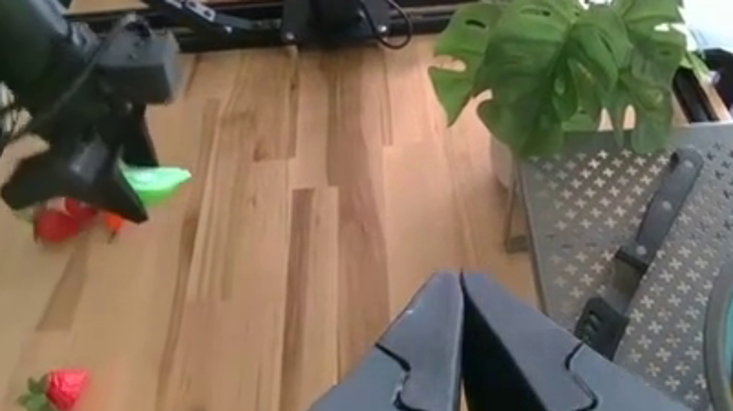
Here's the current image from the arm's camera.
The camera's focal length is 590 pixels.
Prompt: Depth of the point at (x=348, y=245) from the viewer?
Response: 21.2 inches

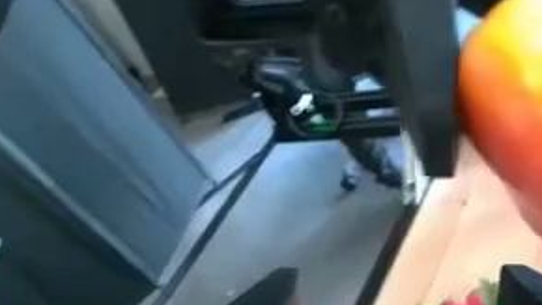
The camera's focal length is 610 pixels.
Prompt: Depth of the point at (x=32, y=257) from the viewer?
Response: 77.5 inches

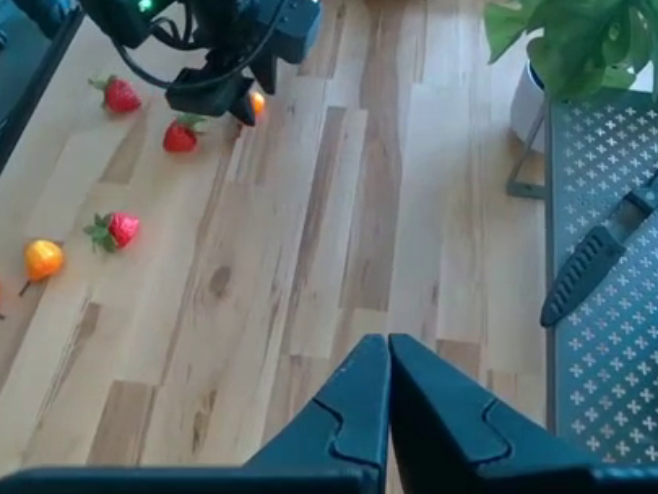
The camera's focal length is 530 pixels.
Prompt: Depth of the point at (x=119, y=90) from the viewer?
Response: 22.0 inches

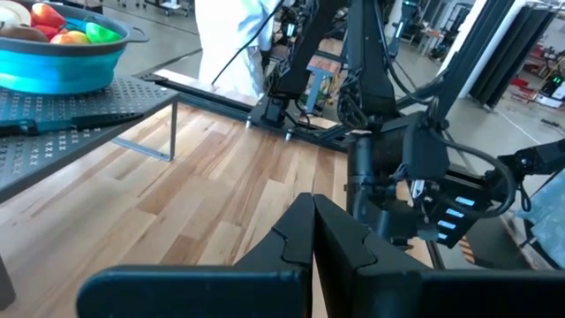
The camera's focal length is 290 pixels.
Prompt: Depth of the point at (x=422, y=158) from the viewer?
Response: 12.3 inches

